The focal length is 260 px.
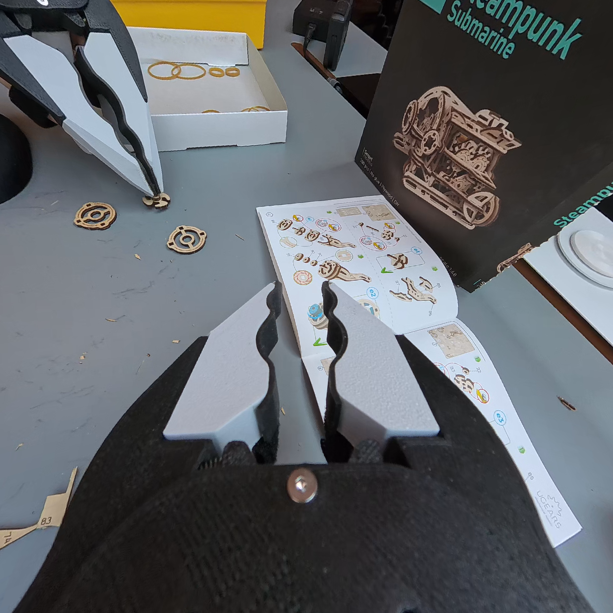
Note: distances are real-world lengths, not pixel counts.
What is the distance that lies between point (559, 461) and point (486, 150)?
22.4 cm

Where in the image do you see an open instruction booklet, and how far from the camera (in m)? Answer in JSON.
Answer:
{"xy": [365, 265], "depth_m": 0.215}

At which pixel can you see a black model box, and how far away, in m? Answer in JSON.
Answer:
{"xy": [464, 166], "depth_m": 0.194}

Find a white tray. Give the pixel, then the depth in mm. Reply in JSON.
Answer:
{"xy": [215, 129], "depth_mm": 265}

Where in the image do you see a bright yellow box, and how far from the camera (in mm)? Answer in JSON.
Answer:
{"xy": [189, 13], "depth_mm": 328}

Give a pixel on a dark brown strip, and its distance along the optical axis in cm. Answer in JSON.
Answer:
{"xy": [569, 313], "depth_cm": 24.6}

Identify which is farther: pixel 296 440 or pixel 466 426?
pixel 296 440

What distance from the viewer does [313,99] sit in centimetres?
35.7

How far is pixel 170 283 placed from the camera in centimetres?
20.1

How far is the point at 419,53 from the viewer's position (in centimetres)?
19.5

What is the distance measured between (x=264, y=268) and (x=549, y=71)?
0.208 meters

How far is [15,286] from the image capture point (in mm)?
183

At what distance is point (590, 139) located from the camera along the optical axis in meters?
0.134

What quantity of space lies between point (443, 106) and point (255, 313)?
21.5cm

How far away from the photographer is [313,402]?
0.176 meters

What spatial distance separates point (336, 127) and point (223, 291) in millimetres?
275

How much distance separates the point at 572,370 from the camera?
0.707 ft

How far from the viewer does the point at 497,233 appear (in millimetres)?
191

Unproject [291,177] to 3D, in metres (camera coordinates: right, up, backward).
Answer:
(-0.016, 0.139, -0.277)

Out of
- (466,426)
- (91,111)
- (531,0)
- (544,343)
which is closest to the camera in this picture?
(466,426)

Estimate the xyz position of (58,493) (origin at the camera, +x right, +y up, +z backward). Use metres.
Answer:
(-0.132, -0.099, -0.136)
